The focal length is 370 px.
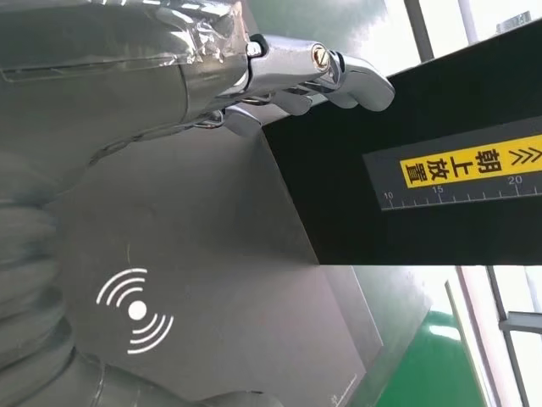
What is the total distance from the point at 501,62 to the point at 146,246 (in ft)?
0.784

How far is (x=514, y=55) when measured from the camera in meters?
0.177

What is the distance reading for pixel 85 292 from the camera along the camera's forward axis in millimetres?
219

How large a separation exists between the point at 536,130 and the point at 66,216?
265 millimetres

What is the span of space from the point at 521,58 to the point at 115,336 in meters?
0.276

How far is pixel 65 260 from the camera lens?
21.4 centimetres

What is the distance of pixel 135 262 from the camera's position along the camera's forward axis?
243mm

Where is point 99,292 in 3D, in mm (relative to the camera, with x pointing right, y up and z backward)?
(-101, -53, -225)

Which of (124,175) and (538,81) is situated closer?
(538,81)

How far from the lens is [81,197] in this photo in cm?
22.4

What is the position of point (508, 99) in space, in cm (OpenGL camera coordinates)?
(12.9, 5.7, -18.7)

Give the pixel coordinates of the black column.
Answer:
(483, 162)

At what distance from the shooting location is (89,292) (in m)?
0.221

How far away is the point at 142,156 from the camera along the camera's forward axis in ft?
0.835

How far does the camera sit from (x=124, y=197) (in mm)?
242

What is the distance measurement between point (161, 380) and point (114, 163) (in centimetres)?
14.5
